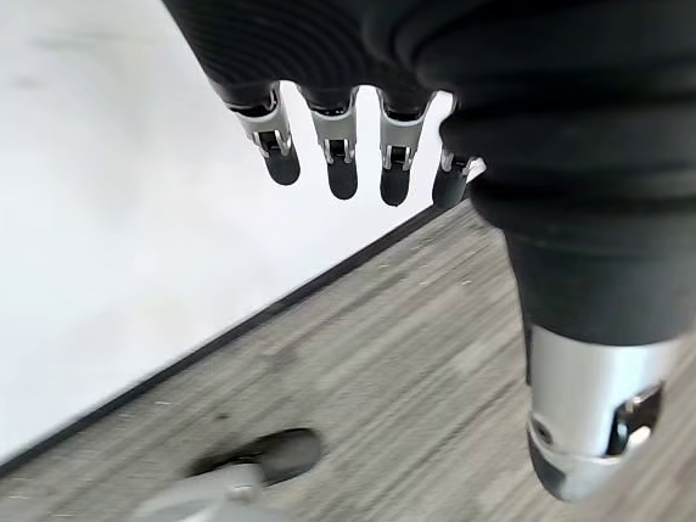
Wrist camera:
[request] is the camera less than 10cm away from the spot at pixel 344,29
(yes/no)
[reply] yes
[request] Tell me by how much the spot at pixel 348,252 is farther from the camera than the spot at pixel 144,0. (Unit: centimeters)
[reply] The spot at pixel 348,252 is farther from the camera than the spot at pixel 144,0 by 44.6cm.
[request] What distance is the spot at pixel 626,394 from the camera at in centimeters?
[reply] Measured from the camera, the spot at pixel 626,394 is 6.4cm away.
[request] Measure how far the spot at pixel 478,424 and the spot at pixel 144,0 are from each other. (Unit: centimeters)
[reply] The spot at pixel 144,0 lies at a distance from the spot at pixel 478,424 of about 67.1cm.
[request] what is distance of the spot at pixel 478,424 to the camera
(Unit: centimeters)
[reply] The spot at pixel 478,424 has a depth from the camera of 62.5cm.
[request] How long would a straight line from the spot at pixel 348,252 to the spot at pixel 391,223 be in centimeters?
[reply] The vector from the spot at pixel 348,252 to the spot at pixel 391,223 has a length of 9.3cm.
